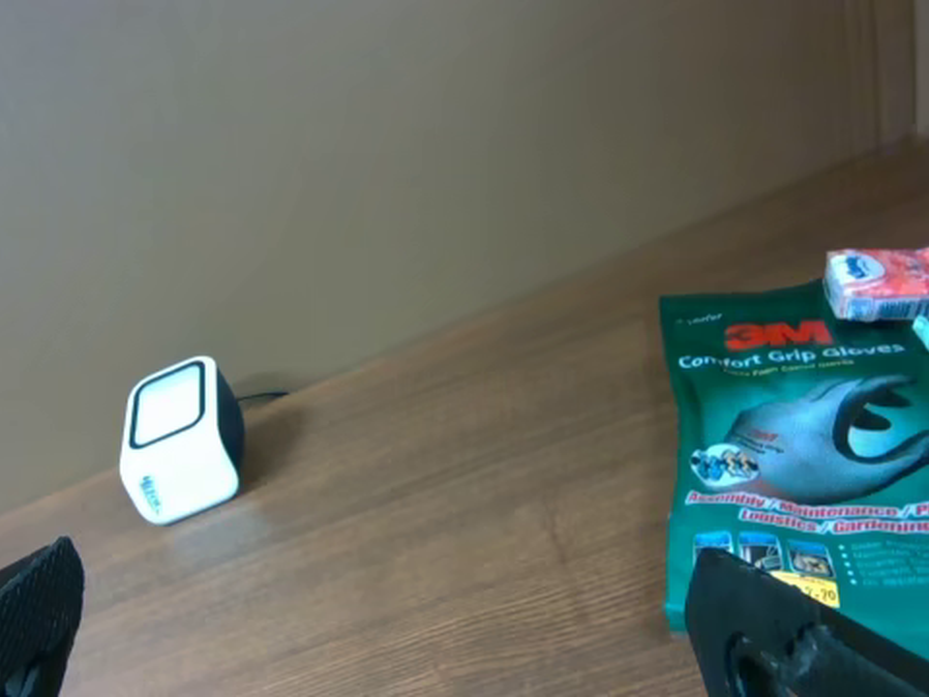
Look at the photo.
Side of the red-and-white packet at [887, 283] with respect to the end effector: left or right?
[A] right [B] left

A

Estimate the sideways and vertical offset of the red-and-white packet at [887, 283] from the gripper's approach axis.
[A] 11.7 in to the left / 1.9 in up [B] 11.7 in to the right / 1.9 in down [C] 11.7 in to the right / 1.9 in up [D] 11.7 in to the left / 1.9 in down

B

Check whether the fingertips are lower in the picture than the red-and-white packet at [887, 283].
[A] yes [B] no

A

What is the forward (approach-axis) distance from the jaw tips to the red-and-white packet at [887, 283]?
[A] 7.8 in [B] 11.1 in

B

